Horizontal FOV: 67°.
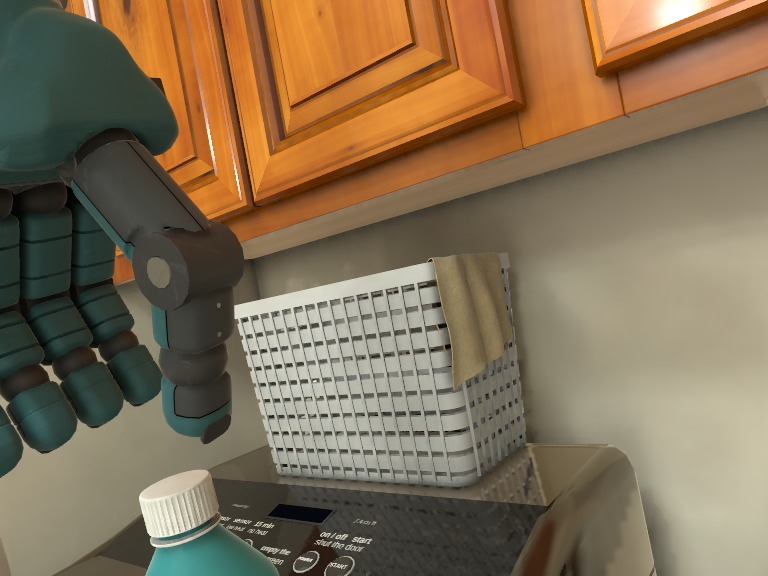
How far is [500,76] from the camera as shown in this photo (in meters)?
0.492

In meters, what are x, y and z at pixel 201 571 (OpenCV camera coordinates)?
(-0.089, 0.139, 0.282)

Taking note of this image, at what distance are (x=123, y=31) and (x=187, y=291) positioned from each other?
2.587 ft

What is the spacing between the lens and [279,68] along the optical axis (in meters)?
0.664

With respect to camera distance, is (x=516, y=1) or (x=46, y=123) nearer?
(x=46, y=123)

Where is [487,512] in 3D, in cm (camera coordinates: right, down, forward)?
(10.7, 23.1, 59.3)

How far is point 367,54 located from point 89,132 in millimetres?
402

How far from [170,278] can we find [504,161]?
54.4 centimetres

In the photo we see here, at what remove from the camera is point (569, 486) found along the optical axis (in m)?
0.607

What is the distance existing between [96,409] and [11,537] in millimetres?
703

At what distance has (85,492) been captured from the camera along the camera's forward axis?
2.983ft

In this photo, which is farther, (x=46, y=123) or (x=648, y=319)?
(x=648, y=319)

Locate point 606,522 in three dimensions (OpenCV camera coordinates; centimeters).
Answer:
(23.2, 24.4, 60.0)

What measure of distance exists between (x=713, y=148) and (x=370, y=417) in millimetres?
535

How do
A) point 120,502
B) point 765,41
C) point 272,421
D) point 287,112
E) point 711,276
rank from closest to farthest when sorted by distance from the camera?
point 765,41, point 287,112, point 711,276, point 272,421, point 120,502

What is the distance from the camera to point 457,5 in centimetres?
50.9

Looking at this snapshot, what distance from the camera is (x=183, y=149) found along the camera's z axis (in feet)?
2.565

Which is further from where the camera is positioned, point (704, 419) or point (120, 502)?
point (120, 502)

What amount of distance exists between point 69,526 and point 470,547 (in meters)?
0.667

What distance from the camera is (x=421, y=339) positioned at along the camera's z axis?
660mm

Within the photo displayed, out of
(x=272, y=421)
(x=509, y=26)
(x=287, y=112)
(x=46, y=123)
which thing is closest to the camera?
(x=46, y=123)

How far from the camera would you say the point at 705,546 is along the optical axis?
0.750m

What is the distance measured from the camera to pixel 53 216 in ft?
0.977
